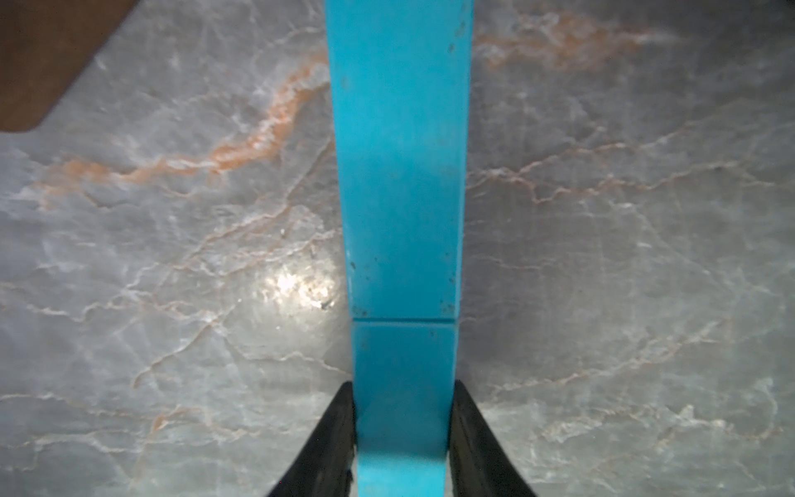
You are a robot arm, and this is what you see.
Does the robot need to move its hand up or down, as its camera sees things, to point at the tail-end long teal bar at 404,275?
Shift up.
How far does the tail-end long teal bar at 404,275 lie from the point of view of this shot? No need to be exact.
Roughly 71 mm from the viewpoint.
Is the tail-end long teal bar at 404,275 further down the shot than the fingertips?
No.
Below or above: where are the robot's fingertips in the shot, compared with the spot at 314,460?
In the shot, the robot's fingertips are above the spot at 314,460.
